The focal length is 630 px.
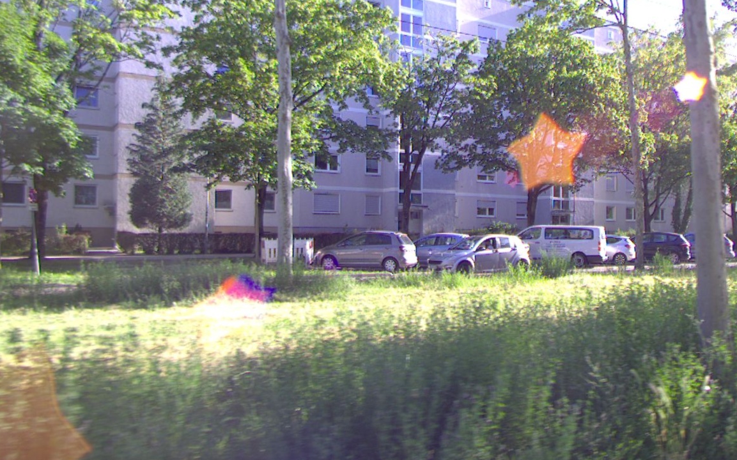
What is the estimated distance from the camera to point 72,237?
31.3 meters

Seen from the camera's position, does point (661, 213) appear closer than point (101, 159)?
No

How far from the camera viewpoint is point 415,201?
45.1 meters

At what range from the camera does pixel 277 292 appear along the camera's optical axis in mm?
12059

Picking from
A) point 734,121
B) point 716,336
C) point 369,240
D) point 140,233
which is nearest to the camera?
point 716,336

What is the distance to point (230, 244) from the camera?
34.6 m

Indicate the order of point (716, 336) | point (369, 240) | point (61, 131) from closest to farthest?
point (716, 336) → point (61, 131) → point (369, 240)

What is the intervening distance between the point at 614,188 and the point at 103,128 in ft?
144

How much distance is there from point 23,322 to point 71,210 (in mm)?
30697

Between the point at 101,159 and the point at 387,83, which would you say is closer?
the point at 387,83

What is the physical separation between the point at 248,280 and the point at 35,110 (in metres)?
11.0

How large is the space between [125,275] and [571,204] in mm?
38207

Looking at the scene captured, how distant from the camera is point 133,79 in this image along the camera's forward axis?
36.9 metres

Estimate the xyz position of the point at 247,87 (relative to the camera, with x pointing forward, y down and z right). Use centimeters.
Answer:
(2294, -492, -430)

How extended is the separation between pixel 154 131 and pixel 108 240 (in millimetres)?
7388

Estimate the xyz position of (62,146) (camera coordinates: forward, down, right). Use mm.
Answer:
(21300, -2610, -9868)

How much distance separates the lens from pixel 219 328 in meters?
8.31

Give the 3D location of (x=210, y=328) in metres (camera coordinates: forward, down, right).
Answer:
(8.23, 1.20, -1.99)

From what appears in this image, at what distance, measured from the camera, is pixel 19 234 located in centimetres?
3031

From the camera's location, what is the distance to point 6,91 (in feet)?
62.3

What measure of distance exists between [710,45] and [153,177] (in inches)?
1262

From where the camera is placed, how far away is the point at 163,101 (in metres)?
34.8

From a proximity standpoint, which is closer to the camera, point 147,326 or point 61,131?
point 147,326
